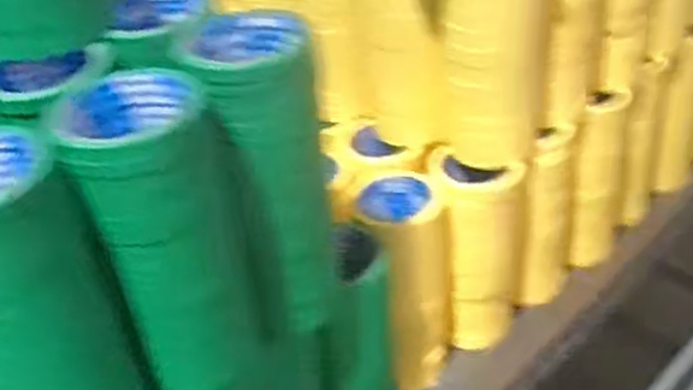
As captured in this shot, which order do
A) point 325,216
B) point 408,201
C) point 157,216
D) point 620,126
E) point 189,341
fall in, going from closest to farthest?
point 157,216
point 189,341
point 325,216
point 408,201
point 620,126

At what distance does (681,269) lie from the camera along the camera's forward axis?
1.800 meters

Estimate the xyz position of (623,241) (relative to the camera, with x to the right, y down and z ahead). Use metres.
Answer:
(0.360, 0.060, 1.065)

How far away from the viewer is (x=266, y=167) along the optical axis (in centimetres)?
57.4

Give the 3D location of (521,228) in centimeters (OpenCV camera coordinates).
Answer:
(19.8, 3.7, 92.8)

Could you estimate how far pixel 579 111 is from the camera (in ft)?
2.988

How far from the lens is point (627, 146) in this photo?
1.029 meters

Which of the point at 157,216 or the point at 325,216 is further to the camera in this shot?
the point at 325,216

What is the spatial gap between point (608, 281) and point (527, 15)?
39.7 cm

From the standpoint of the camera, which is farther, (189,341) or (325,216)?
(325,216)

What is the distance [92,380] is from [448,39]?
1.561ft

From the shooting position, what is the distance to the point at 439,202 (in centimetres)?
81.2

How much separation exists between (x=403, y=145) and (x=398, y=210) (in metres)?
0.075

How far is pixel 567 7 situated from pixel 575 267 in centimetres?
36.0

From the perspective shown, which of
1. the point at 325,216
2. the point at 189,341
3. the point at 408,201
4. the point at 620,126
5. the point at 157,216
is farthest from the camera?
the point at 620,126

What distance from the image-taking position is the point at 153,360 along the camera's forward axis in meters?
0.567

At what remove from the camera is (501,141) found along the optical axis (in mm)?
846

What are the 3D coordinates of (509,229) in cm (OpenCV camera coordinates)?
(18.1, 3.8, 91.0)

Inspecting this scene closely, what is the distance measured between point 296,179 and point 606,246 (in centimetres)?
60.2

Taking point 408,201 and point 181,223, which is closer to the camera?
point 181,223

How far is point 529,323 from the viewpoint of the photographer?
0.975m

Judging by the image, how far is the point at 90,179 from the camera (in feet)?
1.577

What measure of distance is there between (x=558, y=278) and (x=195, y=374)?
1.887 feet
